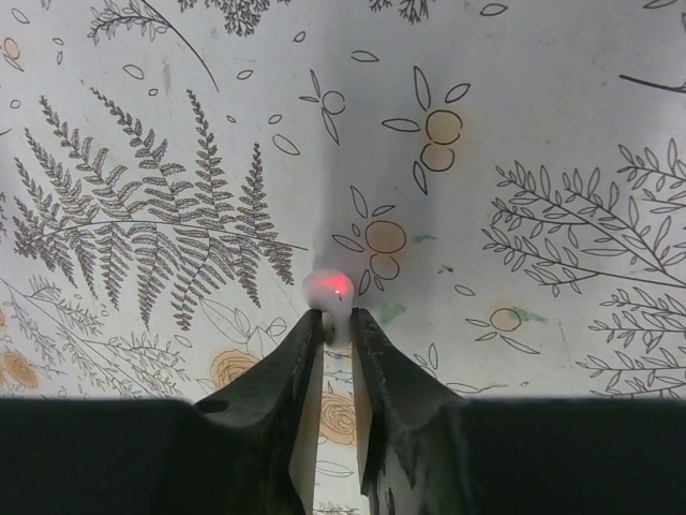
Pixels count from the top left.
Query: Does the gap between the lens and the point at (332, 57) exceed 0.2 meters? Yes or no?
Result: no
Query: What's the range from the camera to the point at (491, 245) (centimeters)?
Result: 12.9 centimeters
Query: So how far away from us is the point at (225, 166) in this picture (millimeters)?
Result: 154 millimeters
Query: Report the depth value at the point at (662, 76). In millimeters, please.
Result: 99 millimeters
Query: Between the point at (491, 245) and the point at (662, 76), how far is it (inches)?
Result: 2.1 inches
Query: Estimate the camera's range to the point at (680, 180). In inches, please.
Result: 4.1 inches
